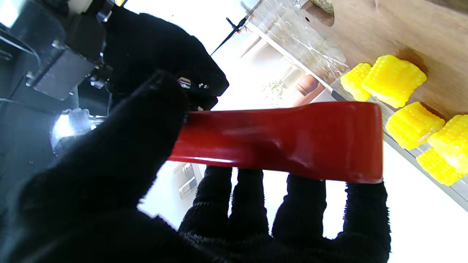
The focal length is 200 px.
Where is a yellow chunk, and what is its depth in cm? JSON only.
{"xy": [395, 77], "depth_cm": 17.5}
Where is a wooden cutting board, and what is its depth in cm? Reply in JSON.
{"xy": [413, 29], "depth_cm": 14.8}
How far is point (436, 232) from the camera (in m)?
0.425
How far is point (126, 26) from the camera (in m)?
0.165
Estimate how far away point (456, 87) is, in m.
0.158
